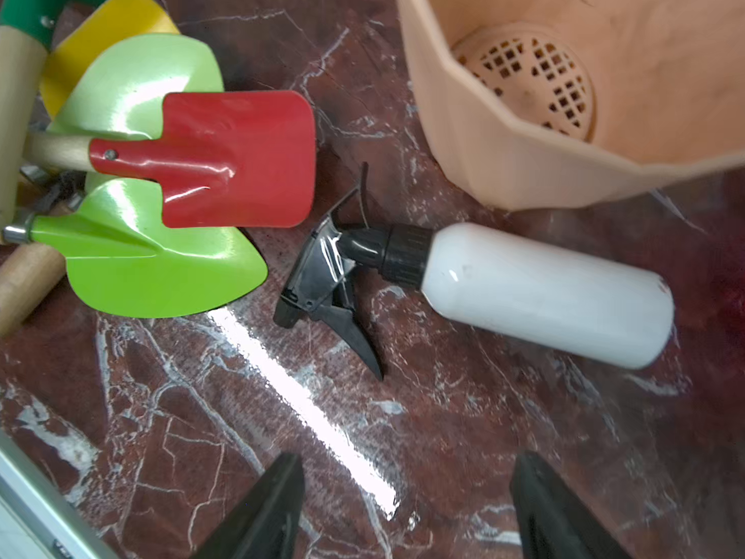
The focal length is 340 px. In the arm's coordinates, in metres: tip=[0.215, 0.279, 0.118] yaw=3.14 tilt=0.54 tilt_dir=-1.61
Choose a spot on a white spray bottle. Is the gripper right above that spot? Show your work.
White spray bottle: at (544, 293)
Spot straight below the gripper: (404, 380)
Offset right in the picture ≈ 0.065 m
Offset up in the picture ≈ 0.047 m
Picture right, in the arm's axes = (cos(yaw), sin(yaw)) = (cos(3.14), sin(3.14)) = (-1.000, 0.002)
Picture up, in the arm's axes = (-sin(yaw), cos(yaw)) = (-0.002, -1.000)
Move = offset right × picture right + offset up × picture up = 0.065 × (-1.000, 0.002) + 0.047 × (-0.002, -1.000) = (-0.065, -0.047) m
Goal = tip + move = (0.215, 0.279) + (-0.065, -0.047) = (0.150, 0.232) m
Length of the move = √((-0.065)² + (-0.047)²) = 0.080 m
Lined up (within 0.02 m)? 0.080 ≥ 0.02, so no
